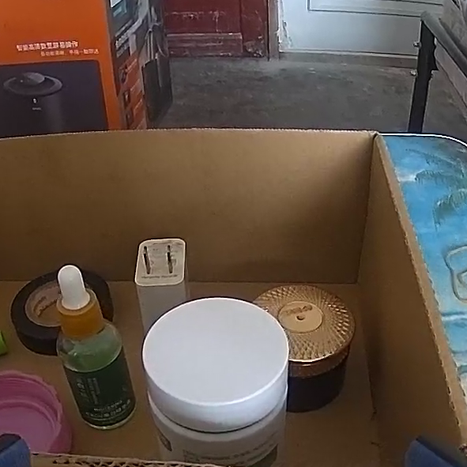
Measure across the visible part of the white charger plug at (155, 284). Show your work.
Physical span ≈ 2.9 cm
Edges: (135, 286), (187, 282)
Apparent span = sqrt((187 - 135)^2 + (286 - 282)^2) = 52 px
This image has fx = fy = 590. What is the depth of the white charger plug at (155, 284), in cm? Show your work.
Distance from the camera = focal length * physical span / apparent span = 590 * 2.9 / 52 = 32.9 cm
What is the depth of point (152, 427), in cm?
30.6
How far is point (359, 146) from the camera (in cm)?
31.6
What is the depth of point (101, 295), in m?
0.36
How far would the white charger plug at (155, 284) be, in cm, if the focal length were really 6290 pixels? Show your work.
Distance from the camera = focal length * physical span / apparent span = 6290 * 2.9 / 52 = 350.8 cm
